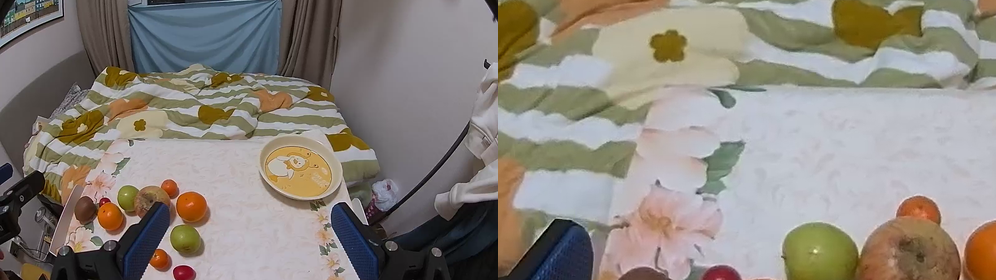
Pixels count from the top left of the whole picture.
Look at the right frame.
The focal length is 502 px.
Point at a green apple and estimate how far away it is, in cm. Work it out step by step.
Position in the image: (820, 258)
Endpoints: (784, 264), (859, 256)
Size in the image = √((859 − 784)² + (264 − 256)²) = 75 px
Actual size ≈ 5.3 cm
Distance from the camera = focal length × actual size / size in the image = 502 × 5.3 / 75 = 35.5 cm
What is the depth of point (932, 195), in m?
0.421
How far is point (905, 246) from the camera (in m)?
0.315
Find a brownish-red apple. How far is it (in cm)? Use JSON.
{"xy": [910, 266], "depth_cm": 30.5}
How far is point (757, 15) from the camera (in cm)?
91.6
